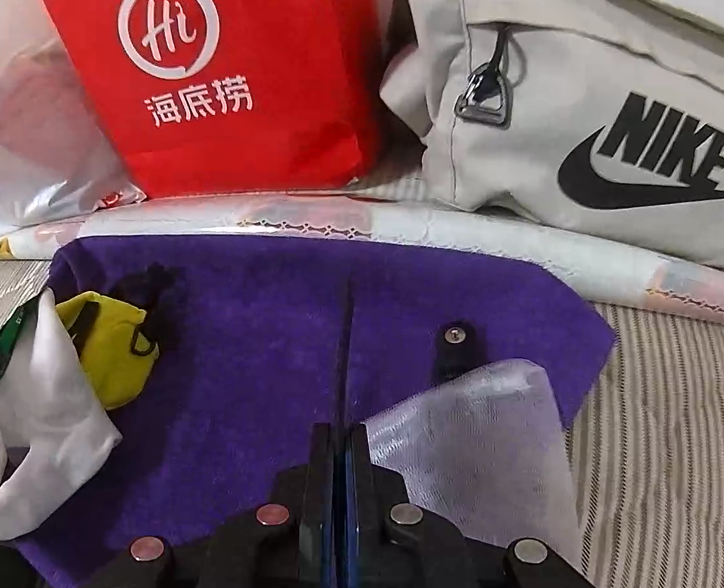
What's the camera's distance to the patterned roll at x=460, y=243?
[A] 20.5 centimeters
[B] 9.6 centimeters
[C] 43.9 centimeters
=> [A]
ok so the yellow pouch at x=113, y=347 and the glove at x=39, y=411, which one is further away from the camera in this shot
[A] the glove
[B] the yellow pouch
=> [B]
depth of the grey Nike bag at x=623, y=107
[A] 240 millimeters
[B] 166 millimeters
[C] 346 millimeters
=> [B]
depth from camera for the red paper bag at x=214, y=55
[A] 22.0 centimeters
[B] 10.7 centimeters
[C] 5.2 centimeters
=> [A]
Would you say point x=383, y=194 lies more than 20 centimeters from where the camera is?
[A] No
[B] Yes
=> [B]
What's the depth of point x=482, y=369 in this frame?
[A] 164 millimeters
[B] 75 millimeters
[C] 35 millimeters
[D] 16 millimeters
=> [A]
